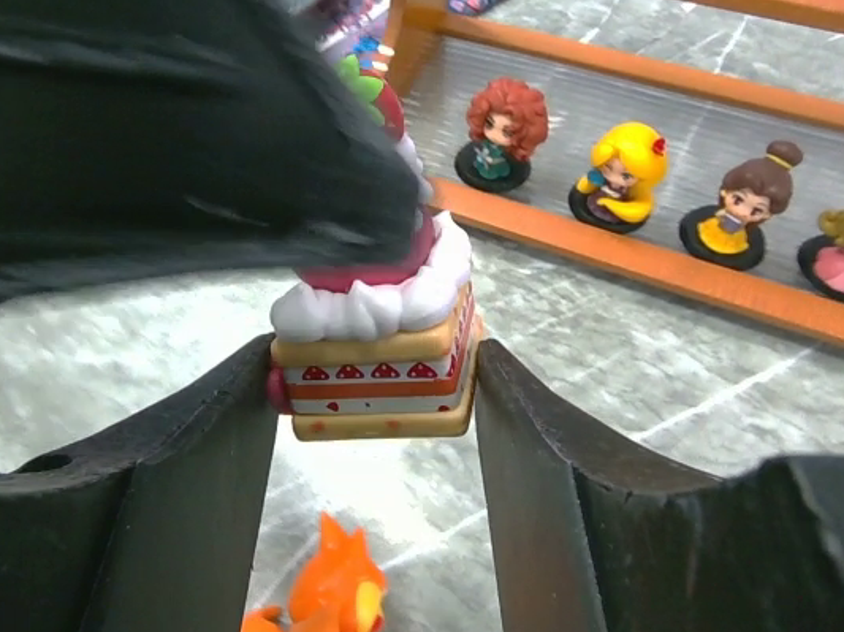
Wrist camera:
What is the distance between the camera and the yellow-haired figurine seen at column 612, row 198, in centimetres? 34.1 cm
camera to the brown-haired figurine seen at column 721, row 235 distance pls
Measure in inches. 13.1 in
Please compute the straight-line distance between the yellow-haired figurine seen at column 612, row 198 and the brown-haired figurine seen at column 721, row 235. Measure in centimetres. 6.1 cm
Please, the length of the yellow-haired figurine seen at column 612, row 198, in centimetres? 6.3 cm
